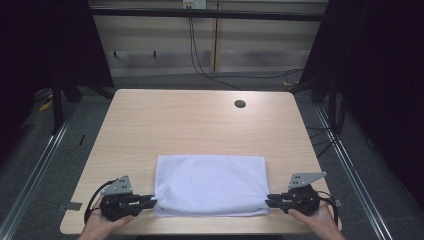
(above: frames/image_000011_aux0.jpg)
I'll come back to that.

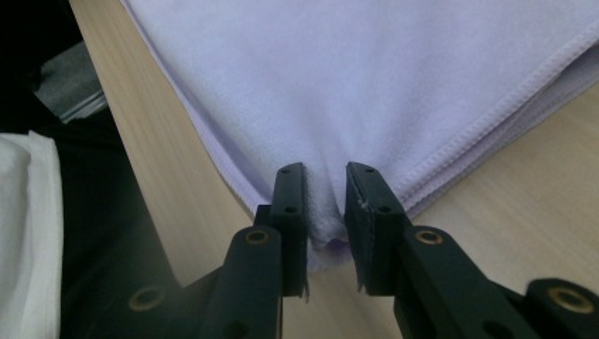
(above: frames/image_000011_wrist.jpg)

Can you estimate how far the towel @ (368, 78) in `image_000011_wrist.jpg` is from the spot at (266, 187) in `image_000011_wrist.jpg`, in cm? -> 7 centimeters.
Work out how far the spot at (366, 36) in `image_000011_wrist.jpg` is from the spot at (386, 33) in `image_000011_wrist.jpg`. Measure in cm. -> 1 centimeter.
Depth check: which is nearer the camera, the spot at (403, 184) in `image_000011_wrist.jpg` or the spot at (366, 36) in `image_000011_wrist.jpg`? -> The spot at (403, 184) in `image_000011_wrist.jpg`.
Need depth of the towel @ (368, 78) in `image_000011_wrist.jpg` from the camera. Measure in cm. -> 15 centimeters.
